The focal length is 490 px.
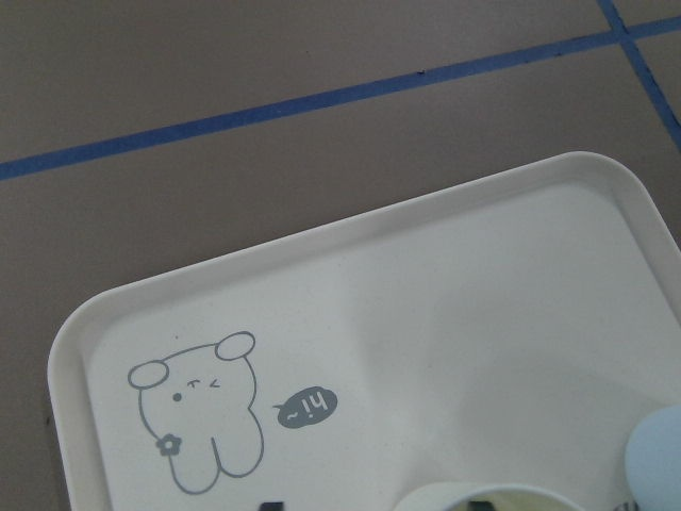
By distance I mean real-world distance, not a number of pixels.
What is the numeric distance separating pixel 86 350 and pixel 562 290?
23.6 centimetres

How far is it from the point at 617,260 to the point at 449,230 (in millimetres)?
91

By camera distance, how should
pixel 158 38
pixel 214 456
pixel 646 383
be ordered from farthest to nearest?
pixel 158 38 → pixel 646 383 → pixel 214 456

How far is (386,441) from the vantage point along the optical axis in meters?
0.23

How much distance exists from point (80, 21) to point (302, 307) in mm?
215

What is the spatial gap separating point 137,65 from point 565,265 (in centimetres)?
26.1

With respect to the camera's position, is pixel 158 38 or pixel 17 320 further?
pixel 158 38

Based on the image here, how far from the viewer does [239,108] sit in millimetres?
278

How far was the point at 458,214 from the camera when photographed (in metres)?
0.27

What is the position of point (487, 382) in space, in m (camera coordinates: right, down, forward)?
(0.071, 0.060, 0.241)

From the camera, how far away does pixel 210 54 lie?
0.942ft

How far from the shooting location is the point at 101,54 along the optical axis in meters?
0.28

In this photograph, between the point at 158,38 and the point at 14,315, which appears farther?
the point at 158,38

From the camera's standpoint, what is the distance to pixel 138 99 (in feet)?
0.91

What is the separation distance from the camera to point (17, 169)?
0.849 ft

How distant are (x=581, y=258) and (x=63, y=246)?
0.878 ft

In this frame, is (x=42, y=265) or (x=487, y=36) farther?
(x=487, y=36)

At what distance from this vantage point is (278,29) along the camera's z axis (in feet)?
0.97

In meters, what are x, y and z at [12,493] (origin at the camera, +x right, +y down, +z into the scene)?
(-0.143, 0.102, 0.214)

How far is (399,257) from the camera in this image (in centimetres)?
25.6

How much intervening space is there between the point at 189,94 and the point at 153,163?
0.05 metres

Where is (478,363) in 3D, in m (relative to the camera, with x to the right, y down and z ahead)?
(0.067, 0.052, 0.243)

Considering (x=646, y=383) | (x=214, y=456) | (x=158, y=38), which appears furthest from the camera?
(x=158, y=38)
